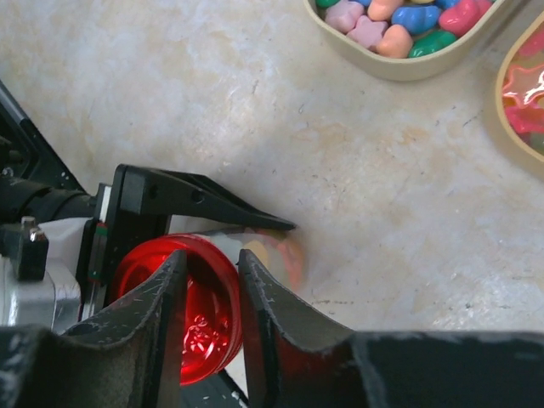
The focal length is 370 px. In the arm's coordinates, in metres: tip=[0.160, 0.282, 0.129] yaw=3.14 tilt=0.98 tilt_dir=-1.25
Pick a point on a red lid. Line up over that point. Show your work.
Red lid: pixel (212, 325)
Going straight down, the gripper lands at: (213, 257)
Error right in the image ≈ -0.001 m
Error up in the image ≈ -0.027 m
Image right, in the arm's axes = (cos(yaw), sin(yaw)) = (cos(3.14), sin(3.14)) = (-1.000, 0.002)
Image up, in the arm's axes = (-sin(yaw), cos(yaw)) = (-0.002, -1.000)
Move = error right × image right + error up × image up = -0.001 × (-1.000, 0.002) + (-0.027) × (-0.002, -1.000) = (0.001, 0.027) m
Goal = tip + move = (0.160, 0.282) + (0.001, 0.027) = (0.161, 0.309) m
Distance to move = √(0.001² + 0.027²) = 0.027 m
Lined up to begin with (within 0.02 m)? 0.027 ≥ 0.02, so no
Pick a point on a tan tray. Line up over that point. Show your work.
Tan tray: pixel (389, 68)
Going straight down, the gripper lands at: (213, 257)
Error right in the image ≈ 0.066 m
Error up in the image ≈ 0.098 m
Image right, in the arm's axes = (cos(yaw), sin(yaw)) = (cos(3.14), sin(3.14)) = (-1.000, 0.002)
Image up, in the arm's axes = (-sin(yaw), cos(yaw)) = (-0.002, -1.000)
Move = error right × image right + error up × image up = 0.066 × (-1.000, 0.002) + 0.098 × (-0.002, -1.000) = (-0.066, -0.098) m
Goal = tip + move = (0.160, 0.282) + (-0.066, -0.098) = (0.094, 0.184) m
Distance to move = √((-0.066)² + (-0.098)²) = 0.118 m
Lined up to begin with (within 0.02 m)? 0.118 ≥ 0.02, so no
